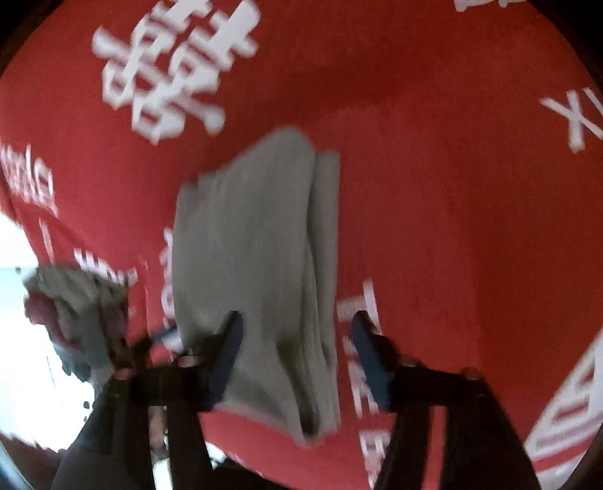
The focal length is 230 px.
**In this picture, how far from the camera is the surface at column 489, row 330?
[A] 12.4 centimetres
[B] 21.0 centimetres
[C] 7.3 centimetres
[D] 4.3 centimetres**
[A] 12.4 centimetres

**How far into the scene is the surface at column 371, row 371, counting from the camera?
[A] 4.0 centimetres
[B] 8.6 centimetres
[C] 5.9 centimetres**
[B] 8.6 centimetres

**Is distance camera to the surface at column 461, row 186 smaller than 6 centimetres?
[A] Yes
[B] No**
[B] No

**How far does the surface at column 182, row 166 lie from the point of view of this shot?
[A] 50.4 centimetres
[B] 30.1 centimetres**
[B] 30.1 centimetres

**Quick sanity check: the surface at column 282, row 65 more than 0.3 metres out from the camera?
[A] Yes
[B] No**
[B] No

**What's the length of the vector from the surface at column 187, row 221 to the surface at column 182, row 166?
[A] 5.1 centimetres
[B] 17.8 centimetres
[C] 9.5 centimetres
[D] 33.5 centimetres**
[C] 9.5 centimetres

